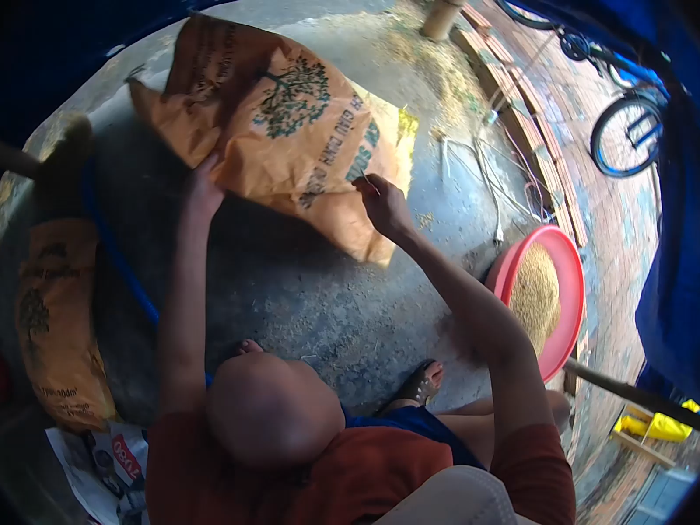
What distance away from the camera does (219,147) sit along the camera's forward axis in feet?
1.147

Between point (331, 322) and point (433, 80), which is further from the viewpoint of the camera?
point (433, 80)

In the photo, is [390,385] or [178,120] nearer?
[178,120]

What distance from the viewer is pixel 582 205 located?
830 mm

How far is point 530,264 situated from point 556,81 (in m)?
1.131

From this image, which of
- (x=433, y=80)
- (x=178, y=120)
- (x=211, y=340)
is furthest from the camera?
(x=433, y=80)

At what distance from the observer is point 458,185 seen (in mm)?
651

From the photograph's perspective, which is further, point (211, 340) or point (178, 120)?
point (211, 340)

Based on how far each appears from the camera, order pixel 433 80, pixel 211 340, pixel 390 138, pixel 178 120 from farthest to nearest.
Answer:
pixel 433 80 > pixel 390 138 > pixel 211 340 > pixel 178 120

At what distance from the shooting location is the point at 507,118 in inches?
26.29

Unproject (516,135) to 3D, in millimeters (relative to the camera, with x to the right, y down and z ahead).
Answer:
(534, -403, 666)

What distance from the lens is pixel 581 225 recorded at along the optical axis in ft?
2.363

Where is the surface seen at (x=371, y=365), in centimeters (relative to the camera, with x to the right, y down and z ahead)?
(5.0, 23.9, 59.2)

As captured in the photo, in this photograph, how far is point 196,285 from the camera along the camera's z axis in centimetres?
32.7

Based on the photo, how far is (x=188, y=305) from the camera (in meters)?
0.308

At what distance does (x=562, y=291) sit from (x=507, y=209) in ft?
1.159

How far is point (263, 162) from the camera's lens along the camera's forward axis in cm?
39.0

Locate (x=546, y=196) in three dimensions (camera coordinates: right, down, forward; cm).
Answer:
(63.2, -20.9, 67.4)

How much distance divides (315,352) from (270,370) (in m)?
0.377

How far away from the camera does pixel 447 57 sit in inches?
25.42

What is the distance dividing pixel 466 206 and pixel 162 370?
2.430ft

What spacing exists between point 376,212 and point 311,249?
0.681 ft

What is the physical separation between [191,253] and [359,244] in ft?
0.978
